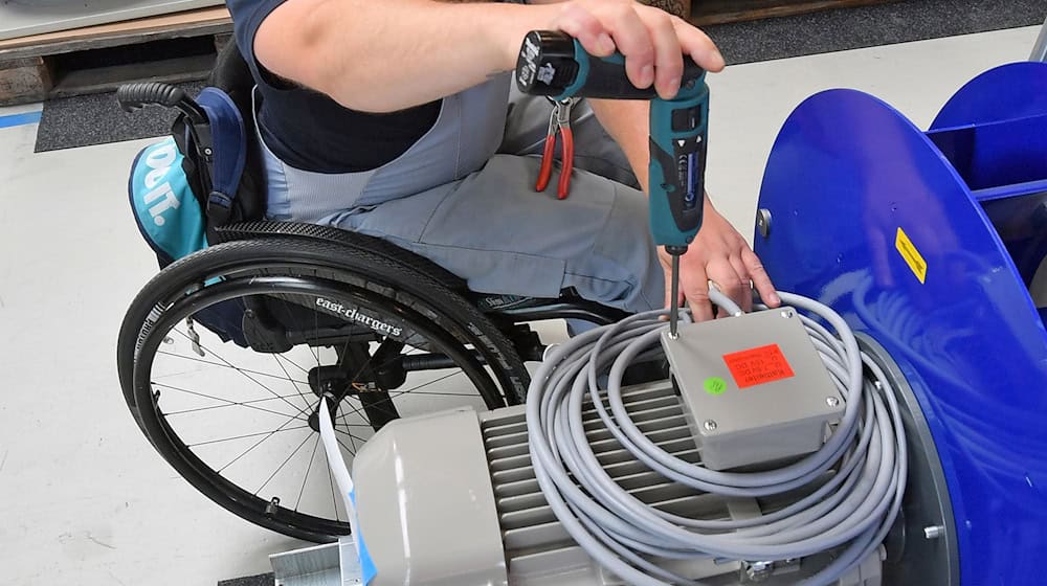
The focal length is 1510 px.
distance from camera to the blue bag on wheelchair (metres): 1.98
deeper object, the red pliers vs the cordless screwdriver: red pliers
3D distance between the grey junction box at (752,387) and the blue bag on wheelchair at (165,203) (metres): 0.85
the grey junction box z distance from camera (metres): 1.56
